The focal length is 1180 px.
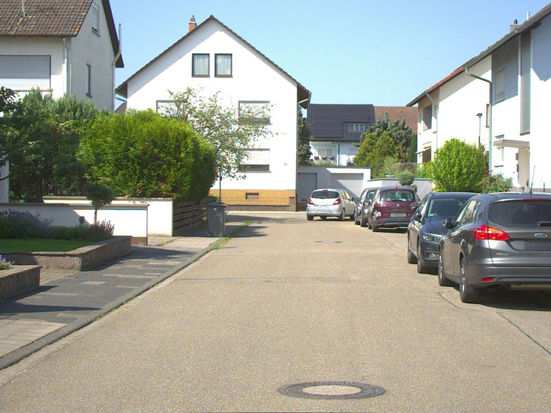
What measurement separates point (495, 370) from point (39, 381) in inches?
149

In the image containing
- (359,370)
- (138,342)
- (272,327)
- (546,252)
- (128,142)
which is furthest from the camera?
(128,142)

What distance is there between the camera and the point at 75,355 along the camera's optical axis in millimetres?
10921

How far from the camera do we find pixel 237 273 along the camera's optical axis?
20822 mm

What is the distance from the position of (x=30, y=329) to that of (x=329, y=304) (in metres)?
4.34

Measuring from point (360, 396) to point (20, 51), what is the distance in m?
39.9

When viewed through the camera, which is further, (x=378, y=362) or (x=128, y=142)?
(x=128, y=142)

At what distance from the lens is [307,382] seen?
30.2 feet

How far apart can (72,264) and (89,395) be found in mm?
11904

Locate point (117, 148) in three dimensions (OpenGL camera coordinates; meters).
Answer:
(-4.72, 1.71, -35.17)

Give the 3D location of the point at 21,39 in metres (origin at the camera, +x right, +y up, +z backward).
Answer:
(-9.99, 6.51, -46.29)

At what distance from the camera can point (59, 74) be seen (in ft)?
152

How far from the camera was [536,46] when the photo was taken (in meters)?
44.0

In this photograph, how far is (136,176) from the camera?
35101 mm

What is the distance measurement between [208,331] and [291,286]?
552cm

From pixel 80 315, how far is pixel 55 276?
537 centimetres

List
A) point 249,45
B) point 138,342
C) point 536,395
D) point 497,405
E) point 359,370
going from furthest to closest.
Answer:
1. point 249,45
2. point 138,342
3. point 359,370
4. point 536,395
5. point 497,405

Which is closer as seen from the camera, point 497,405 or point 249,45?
point 497,405

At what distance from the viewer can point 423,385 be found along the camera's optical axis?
30.4 feet

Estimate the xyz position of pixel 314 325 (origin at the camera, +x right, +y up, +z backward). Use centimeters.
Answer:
(43, -131, -1301)

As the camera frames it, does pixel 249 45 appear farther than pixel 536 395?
Yes

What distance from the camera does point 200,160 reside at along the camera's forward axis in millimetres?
35056

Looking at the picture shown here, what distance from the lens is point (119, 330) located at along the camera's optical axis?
12.6 m
